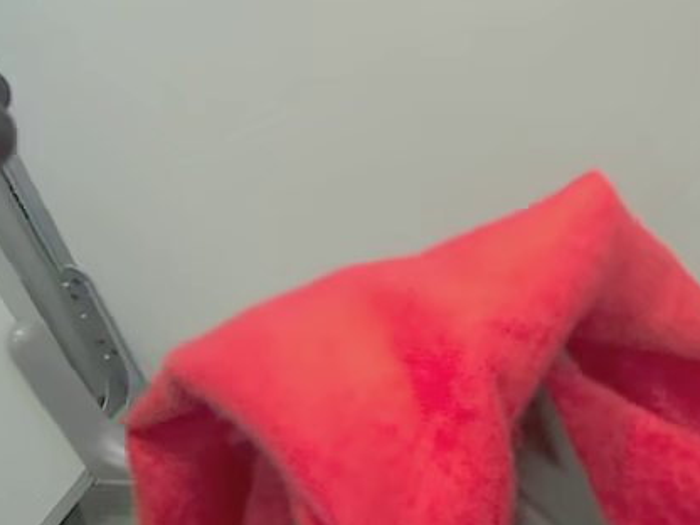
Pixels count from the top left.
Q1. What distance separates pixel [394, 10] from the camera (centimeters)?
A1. 61.8 centimeters

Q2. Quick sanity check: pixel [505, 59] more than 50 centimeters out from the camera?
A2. Yes

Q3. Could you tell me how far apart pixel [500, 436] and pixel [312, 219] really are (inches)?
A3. 26.6 inches

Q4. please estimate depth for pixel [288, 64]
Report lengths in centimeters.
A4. 67.2 centimeters

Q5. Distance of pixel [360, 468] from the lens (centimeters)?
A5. 7.4 centimeters

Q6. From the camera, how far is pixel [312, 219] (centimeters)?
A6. 75.0 centimeters

